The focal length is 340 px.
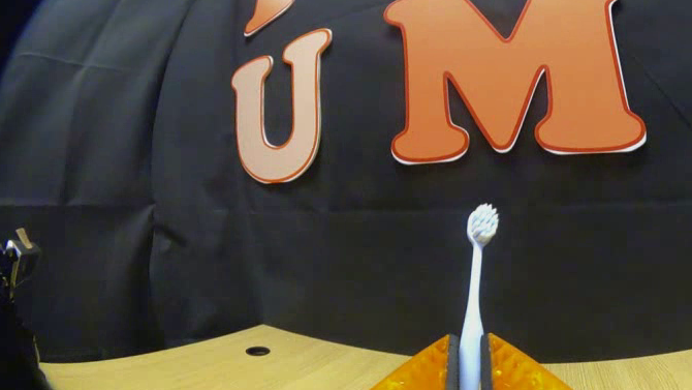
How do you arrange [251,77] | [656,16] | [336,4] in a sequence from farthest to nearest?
[251,77]
[336,4]
[656,16]

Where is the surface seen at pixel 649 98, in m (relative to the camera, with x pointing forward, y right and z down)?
(0.262, 0.356, -0.145)

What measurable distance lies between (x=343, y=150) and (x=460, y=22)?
0.926ft

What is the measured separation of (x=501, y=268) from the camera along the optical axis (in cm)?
41.3

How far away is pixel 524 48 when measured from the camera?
13.52 inches

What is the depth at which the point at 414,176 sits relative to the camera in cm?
46.5

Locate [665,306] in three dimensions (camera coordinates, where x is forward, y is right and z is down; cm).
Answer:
(27.4, 42.7, 18.9)

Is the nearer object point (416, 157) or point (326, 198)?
point (416, 157)

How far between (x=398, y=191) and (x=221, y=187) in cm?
45.7

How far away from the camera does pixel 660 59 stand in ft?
0.789

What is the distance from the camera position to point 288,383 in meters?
0.466

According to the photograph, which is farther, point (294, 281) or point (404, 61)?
point (294, 281)

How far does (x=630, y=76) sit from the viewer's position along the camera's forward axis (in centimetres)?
27.1

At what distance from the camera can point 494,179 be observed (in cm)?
40.0

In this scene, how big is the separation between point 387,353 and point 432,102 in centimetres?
50.1

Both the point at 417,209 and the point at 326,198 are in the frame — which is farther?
the point at 326,198

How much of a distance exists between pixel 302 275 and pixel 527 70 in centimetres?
55.8

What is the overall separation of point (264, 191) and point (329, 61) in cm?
30.5

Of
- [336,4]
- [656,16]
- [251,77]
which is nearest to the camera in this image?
[656,16]

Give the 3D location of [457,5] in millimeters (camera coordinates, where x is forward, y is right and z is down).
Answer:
(386, 132, -311)

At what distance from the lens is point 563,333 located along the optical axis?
37.1 cm

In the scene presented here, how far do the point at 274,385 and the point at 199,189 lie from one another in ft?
1.621

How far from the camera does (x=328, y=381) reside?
0.472 meters
